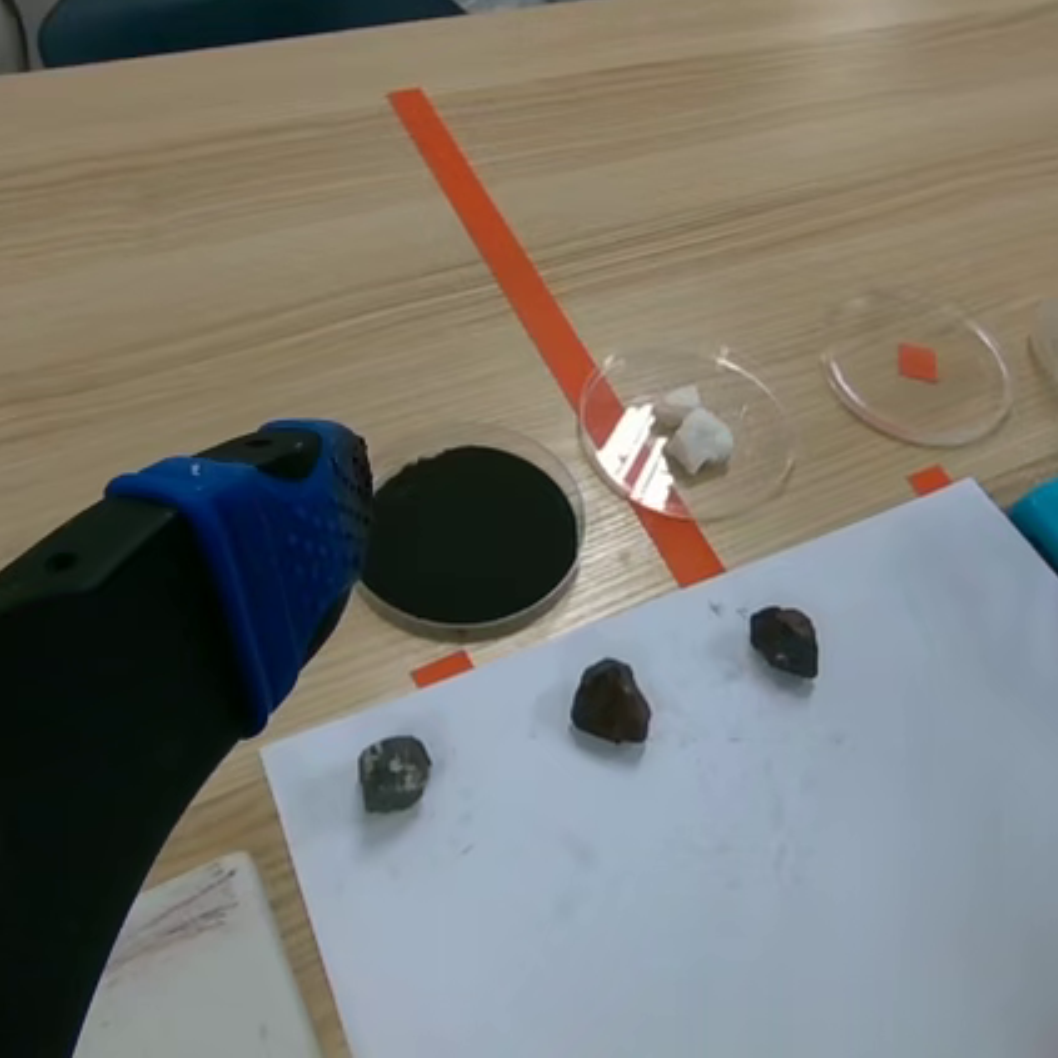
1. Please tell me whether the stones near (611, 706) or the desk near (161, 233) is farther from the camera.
The desk.
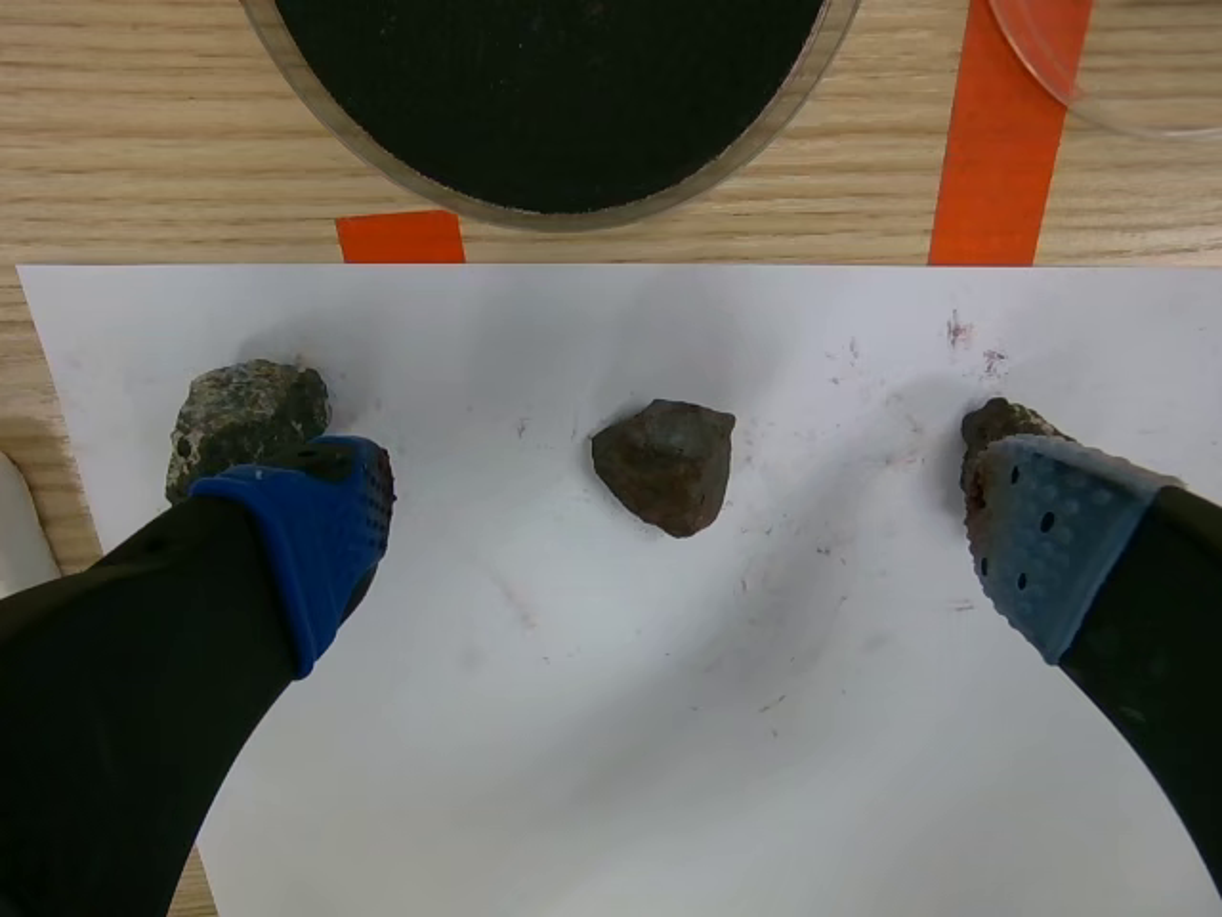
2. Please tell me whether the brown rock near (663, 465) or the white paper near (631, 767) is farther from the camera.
The white paper.
